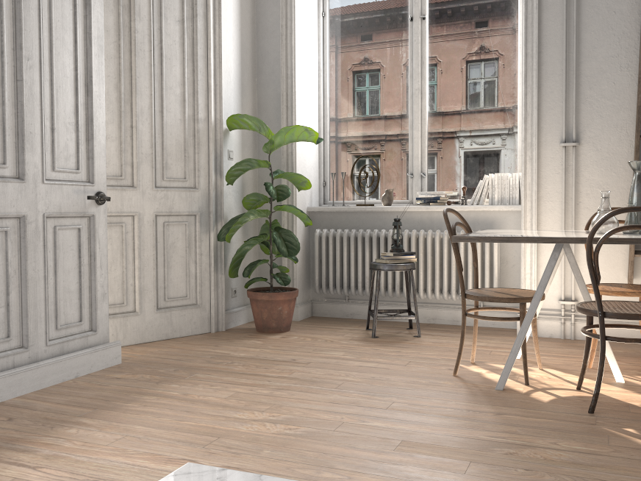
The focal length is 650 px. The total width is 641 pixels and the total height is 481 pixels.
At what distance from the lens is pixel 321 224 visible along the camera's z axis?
18.3 ft

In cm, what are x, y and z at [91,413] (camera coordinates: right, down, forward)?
(-103, 78, 295)

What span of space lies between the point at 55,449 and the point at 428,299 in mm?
3324

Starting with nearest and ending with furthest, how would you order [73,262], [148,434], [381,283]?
[148,434] < [73,262] < [381,283]

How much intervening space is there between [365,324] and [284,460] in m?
2.85

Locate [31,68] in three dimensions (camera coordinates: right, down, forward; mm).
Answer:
(-1476, -876, 3337)

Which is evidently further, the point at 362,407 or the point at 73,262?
the point at 73,262

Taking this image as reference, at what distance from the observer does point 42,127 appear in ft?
11.2

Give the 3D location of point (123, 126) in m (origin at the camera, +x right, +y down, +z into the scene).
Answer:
(-1.32, -0.76, 4.37)

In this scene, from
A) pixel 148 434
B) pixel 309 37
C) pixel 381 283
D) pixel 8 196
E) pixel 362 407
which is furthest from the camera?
pixel 309 37

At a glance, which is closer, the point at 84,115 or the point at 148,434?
the point at 148,434

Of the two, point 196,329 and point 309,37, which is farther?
point 309,37

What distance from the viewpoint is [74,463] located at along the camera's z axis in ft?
7.77

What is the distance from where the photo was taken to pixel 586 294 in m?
3.44

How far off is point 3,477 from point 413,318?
9.81 feet

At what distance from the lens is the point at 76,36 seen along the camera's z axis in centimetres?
364

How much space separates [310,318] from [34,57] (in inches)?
119

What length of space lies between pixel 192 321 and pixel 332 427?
2279mm

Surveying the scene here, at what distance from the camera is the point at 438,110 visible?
17.6 feet

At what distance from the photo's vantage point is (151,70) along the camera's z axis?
4.49m

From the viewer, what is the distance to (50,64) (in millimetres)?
3477

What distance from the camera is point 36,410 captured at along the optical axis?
301cm

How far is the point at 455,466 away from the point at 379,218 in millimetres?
3214
